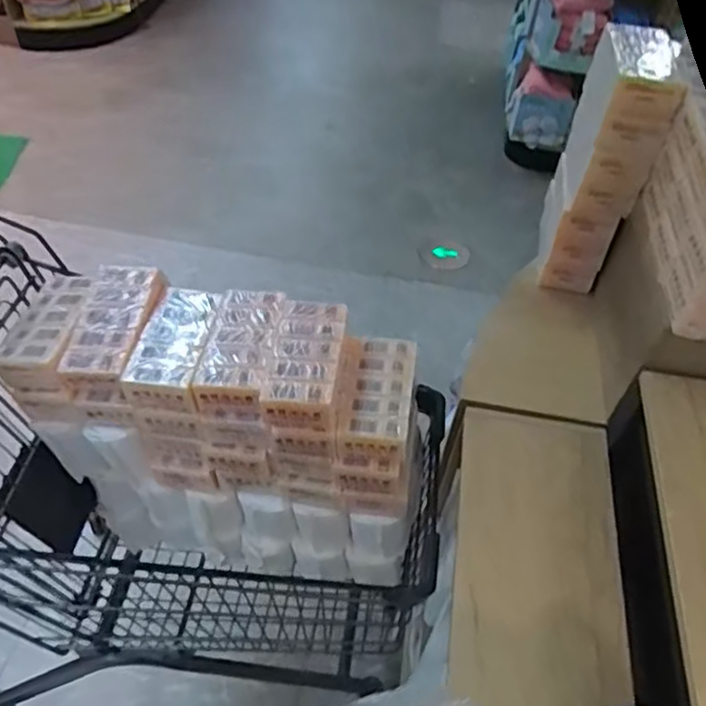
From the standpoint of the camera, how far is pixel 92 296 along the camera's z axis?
87.3 centimetres

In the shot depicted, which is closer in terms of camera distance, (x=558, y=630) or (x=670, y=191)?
(x=558, y=630)

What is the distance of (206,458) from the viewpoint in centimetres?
85.7

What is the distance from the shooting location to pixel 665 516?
0.692 metres

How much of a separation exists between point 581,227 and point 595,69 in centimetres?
24.8

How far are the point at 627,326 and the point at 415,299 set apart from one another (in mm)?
1279

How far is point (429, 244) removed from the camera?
230.6 cm

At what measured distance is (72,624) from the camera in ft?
3.003

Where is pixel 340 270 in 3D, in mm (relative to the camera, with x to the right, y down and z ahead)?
(-41, -279, 2187)

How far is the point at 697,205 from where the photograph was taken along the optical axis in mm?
742

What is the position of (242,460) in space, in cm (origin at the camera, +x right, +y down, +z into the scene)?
(-14.5, 14.2, 84.6)

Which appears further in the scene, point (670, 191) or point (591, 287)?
point (591, 287)

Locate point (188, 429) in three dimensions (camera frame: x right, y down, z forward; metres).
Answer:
(-0.210, 0.099, 0.825)

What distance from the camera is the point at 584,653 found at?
0.692 meters

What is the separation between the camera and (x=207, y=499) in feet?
2.948

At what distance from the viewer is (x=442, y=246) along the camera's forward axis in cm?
229.0

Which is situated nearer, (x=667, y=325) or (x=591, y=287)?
(x=667, y=325)

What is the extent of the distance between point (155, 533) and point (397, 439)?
17.73 inches

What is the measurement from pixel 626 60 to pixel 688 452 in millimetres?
544

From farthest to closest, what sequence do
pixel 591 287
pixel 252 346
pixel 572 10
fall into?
1. pixel 572 10
2. pixel 591 287
3. pixel 252 346

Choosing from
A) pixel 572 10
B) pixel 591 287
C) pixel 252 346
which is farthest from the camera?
pixel 572 10

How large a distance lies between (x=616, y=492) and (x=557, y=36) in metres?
2.253

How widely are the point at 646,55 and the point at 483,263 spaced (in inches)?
52.33
